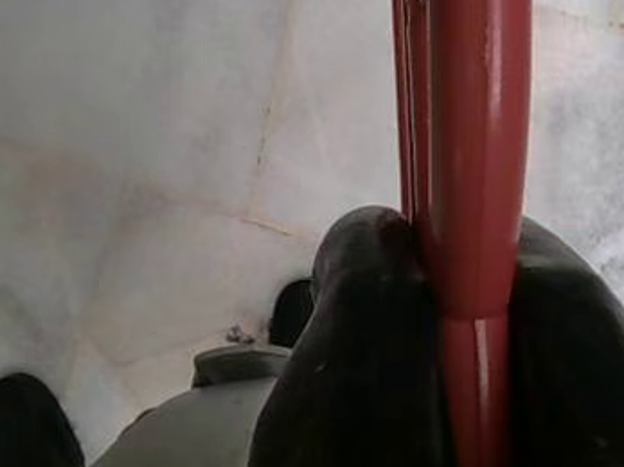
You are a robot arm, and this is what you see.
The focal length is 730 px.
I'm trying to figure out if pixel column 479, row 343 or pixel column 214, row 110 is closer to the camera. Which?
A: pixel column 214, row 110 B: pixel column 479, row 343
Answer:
B: pixel column 479, row 343
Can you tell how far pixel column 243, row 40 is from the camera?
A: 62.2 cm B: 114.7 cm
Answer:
A: 62.2 cm
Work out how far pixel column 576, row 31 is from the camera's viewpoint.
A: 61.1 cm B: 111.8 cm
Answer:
A: 61.1 cm
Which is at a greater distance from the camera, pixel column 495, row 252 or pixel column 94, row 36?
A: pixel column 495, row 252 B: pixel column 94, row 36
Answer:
B: pixel column 94, row 36
